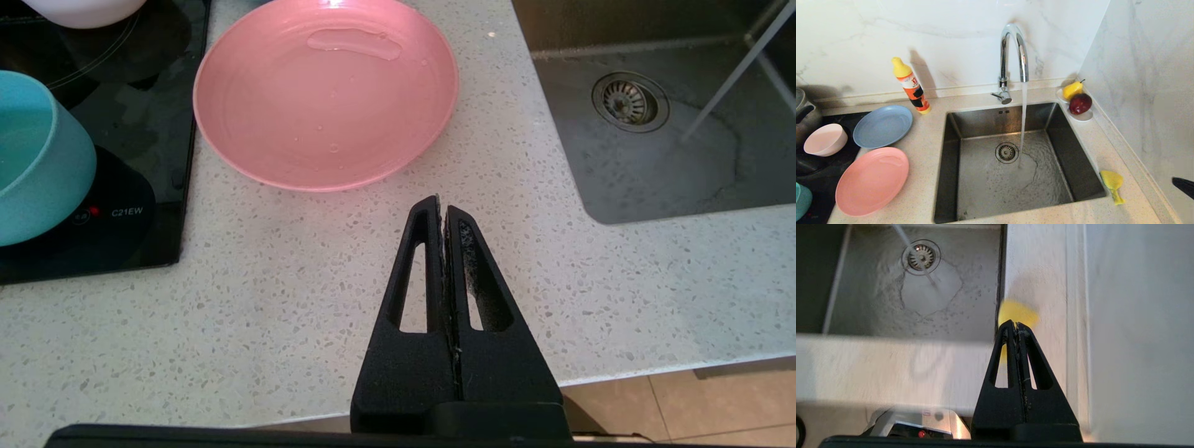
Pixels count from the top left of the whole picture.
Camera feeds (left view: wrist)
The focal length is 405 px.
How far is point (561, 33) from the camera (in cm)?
61.3
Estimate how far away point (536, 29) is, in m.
0.603
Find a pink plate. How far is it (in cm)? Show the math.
Pixel: (324, 93)
Endpoints: (193, 96), (457, 96)
Apparent size = 457 - 193 = 264 px
Actual size ≈ 20.4 cm
Depth = focal length · actual size / apparent size = 405 · 20.4 / 264 = 31.3 cm
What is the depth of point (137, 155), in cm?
31.2
